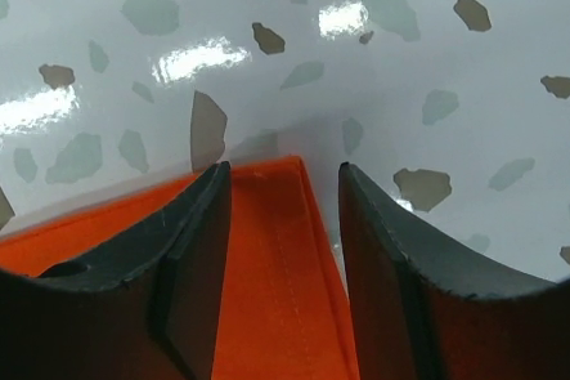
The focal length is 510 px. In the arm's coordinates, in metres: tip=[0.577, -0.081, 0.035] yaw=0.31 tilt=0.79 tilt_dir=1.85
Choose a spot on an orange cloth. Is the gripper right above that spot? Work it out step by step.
Orange cloth: pixel (285, 352)
Spot straight below the gripper: (282, 167)
Offset right in the image ~ 0.001 m
Offset up in the image ~ -0.066 m
Image right, in the arm's axes = (cos(yaw), sin(yaw)) = (cos(0.31), sin(0.31)) = (0.952, 0.305)
Image up, in the arm's axes = (-sin(yaw), cos(yaw)) = (-0.305, 0.952)
Move = offset right * image right + offset up * image up = 0.001 * (0.952, 0.305) + (-0.066) * (-0.305, 0.952) = (0.021, -0.063) m
Target = tip + move = (0.577, -0.081) + (0.021, -0.063) = (0.598, -0.144) m
Distance to move = sqrt(0.021**2 + (-0.063)**2) = 0.066 m
Lined up (within 0.02 m)? 0.066 >= 0.02, so no
